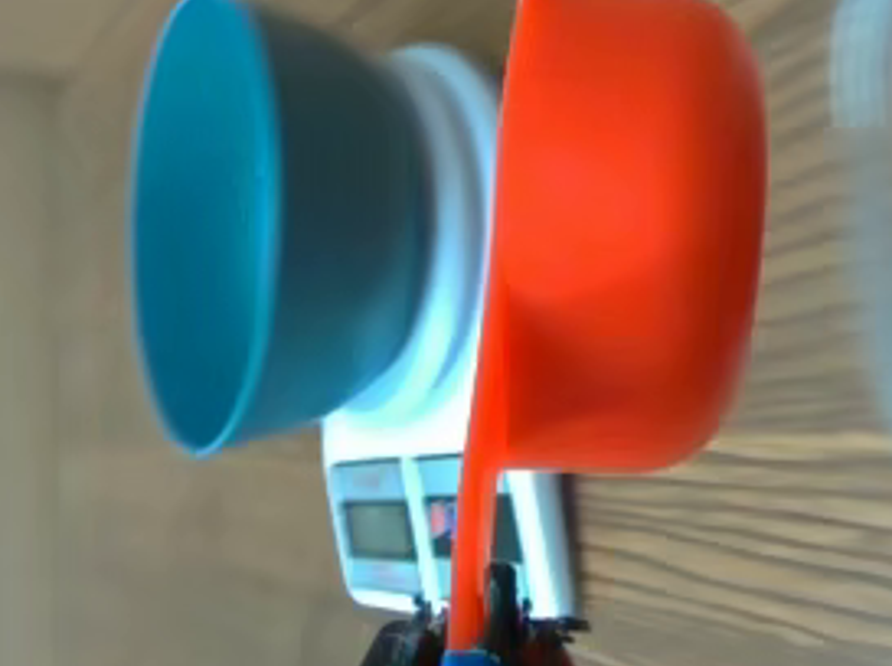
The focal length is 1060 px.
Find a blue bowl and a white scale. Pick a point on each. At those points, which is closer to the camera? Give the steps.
Blue bowl: at (282, 213), depth ≈ 31.1 cm
White scale: at (396, 429), depth ≈ 41.4 cm
Depths: 31.1 < 41.4
Closer: blue bowl
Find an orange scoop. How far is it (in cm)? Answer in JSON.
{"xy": [628, 151], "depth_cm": 9.6}
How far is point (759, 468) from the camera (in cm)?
29.1
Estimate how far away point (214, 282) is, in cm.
45.6
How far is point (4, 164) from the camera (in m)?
1.047
